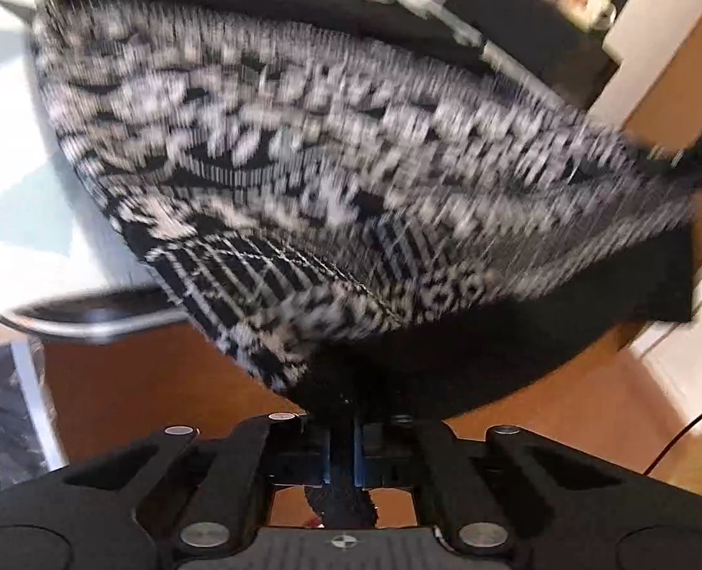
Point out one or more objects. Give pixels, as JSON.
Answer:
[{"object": "sweater", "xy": [314, 182]}]

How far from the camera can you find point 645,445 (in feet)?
4.345

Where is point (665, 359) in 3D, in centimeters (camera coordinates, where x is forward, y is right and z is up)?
(156.6, 124.7, -29.3)

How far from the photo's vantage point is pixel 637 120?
75.78 inches

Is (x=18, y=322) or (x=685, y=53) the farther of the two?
(x=685, y=53)

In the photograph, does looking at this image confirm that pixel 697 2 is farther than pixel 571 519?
Yes

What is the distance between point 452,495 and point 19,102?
0.640ft

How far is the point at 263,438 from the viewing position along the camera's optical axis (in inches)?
3.60

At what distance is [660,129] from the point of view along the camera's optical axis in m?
1.844

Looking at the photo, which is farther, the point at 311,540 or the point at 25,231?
the point at 25,231

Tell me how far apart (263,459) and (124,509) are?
0.031 m

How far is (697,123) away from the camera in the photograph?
5.575 feet

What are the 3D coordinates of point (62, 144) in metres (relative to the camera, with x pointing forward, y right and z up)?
(0.135, -0.098, 0.048)

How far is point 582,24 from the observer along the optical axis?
711 mm

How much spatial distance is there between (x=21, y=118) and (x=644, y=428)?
5.894ft

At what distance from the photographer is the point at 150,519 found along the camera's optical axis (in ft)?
0.211

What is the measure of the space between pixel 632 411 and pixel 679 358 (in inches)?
14.09

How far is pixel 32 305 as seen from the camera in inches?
3.99
